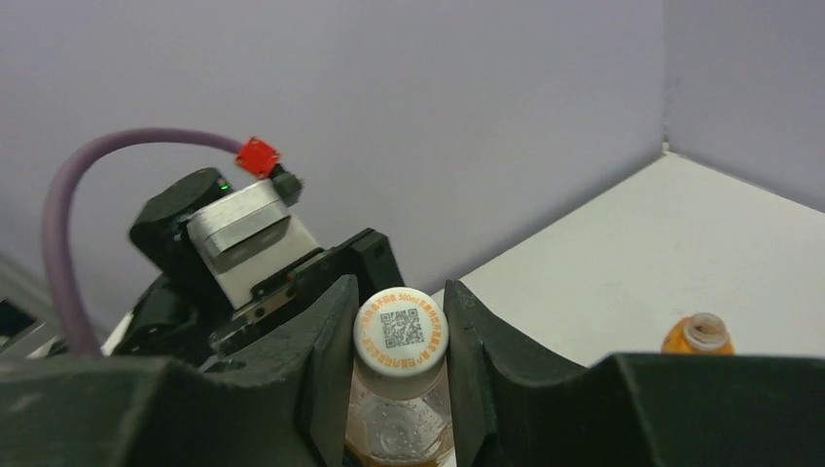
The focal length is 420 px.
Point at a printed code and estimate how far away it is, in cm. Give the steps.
Location: (402, 325)
Edges: (383, 331), (421, 324)
Apparent size = √((421 − 383)² + (331 − 324)²) = 39 px
Actual size ≈ 1.2 cm
Distance from the camera = focal length × actual size ÷ apparent size = 420 × 1.2 ÷ 39 = 12.9 cm
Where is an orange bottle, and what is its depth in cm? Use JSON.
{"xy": [697, 336], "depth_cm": 37.1}
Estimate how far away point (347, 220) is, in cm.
67.2
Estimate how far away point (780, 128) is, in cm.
63.9
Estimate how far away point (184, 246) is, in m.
0.273
